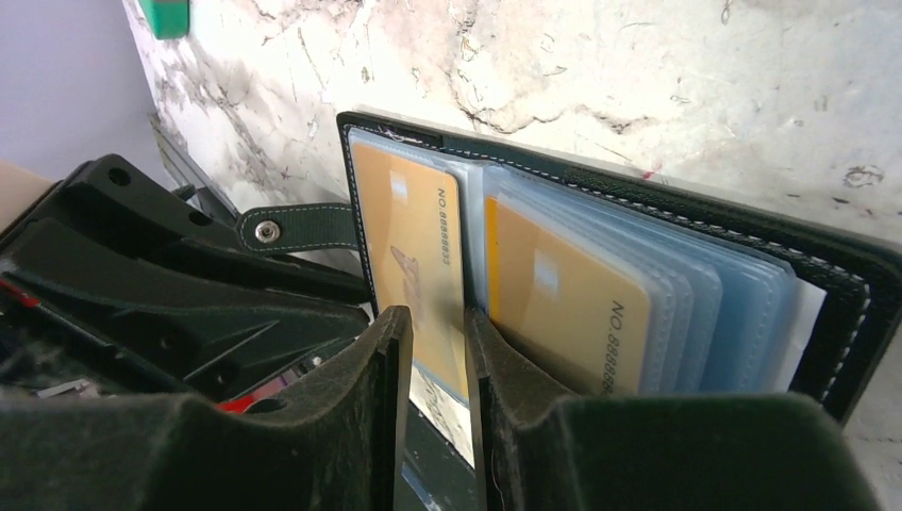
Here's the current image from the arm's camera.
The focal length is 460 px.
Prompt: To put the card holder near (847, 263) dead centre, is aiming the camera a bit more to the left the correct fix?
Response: No.

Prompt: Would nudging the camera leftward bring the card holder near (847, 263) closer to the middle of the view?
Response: No.

